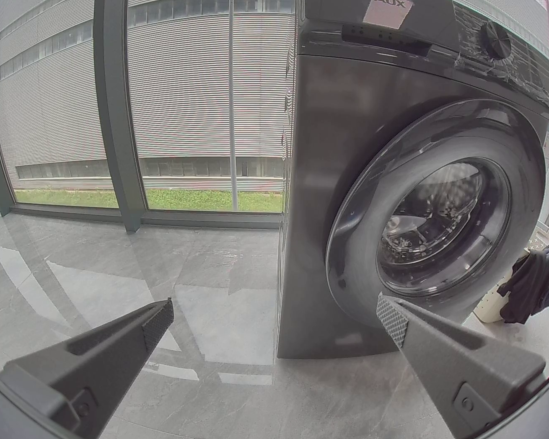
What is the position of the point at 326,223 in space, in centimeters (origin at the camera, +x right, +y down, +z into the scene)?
(7.9, 0.6, 33.1)

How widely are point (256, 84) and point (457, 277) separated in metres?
0.998

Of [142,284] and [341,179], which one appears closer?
[341,179]

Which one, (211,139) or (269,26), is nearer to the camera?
(269,26)

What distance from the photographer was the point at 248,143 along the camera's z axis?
1.007 m

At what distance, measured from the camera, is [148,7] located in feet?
2.059

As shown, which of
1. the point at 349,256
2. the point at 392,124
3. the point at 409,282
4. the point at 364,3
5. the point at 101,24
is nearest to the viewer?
the point at 364,3

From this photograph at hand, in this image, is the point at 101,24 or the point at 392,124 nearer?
the point at 392,124

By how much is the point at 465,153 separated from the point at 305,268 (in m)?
0.316

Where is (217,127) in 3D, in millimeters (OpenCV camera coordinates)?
(-273, -435, 965)

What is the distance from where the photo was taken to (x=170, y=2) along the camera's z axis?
2.059 ft

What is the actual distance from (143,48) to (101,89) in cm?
28.1

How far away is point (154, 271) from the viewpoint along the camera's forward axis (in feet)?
2.840

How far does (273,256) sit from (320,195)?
0.721 meters

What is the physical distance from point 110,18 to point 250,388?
1.488 metres

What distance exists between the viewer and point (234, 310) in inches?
29.07

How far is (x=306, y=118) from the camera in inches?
9.88

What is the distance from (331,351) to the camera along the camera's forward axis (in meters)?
0.553

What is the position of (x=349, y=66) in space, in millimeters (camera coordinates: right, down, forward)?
(90, -179, 212)

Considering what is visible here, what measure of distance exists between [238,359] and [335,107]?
2.218 feet

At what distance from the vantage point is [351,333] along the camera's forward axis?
0.503 meters

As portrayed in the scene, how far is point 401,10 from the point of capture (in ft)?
0.541

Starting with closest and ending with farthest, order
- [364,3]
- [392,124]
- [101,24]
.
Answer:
[364,3] → [392,124] → [101,24]
